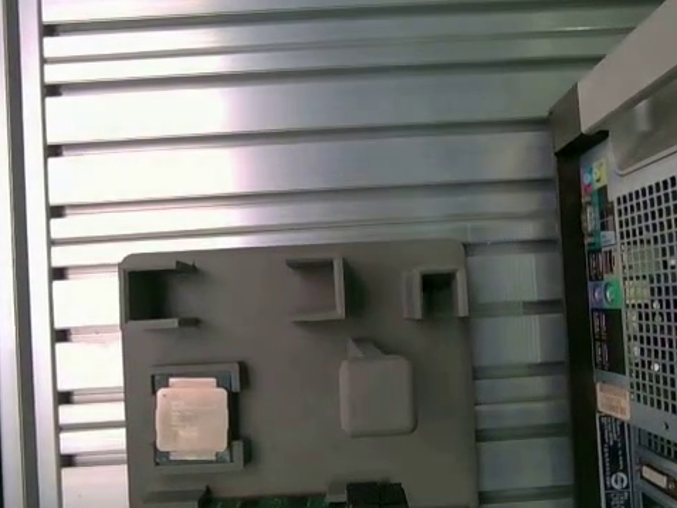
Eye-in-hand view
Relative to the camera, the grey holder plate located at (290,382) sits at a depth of 35.0 cm.
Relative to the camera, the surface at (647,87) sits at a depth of 24.8 cm.
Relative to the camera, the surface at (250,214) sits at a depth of 36.6 cm.
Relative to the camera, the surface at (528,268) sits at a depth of 36.3 cm.
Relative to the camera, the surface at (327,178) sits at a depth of 36.8 cm.
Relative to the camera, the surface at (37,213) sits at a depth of 36.5 cm.
